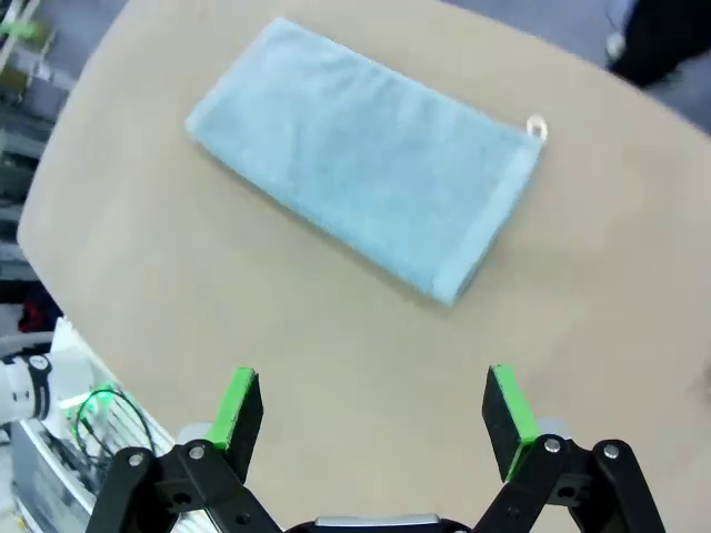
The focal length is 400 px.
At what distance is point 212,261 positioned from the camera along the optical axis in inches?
16.56

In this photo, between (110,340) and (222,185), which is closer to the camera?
(222,185)

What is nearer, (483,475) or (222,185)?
(483,475)

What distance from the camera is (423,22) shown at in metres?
0.368

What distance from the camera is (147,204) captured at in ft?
1.508

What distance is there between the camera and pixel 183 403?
425mm

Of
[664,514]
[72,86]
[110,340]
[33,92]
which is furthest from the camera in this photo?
[33,92]

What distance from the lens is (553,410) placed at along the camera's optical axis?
0.310m

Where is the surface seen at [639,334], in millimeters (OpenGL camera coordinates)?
(247, -52, -291)

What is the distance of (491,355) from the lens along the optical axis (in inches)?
13.01

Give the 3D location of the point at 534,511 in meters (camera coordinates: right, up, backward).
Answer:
(0.038, -0.051, -0.070)

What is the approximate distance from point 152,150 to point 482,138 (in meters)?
0.403

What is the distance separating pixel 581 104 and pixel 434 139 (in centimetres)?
15.0

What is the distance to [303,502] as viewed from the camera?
1.231ft

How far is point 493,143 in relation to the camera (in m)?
0.339

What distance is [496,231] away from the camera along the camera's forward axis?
0.331 m

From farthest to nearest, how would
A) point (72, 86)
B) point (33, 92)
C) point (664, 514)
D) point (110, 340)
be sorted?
1. point (33, 92)
2. point (72, 86)
3. point (110, 340)
4. point (664, 514)

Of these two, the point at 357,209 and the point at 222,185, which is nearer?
the point at 357,209

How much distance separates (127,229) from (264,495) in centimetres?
37.2

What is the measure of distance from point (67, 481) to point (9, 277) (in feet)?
4.959

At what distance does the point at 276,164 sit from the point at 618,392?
0.396 meters

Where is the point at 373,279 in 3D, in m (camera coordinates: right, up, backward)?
(0.015, -0.004, -0.366)

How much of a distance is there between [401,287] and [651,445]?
28.7 centimetres
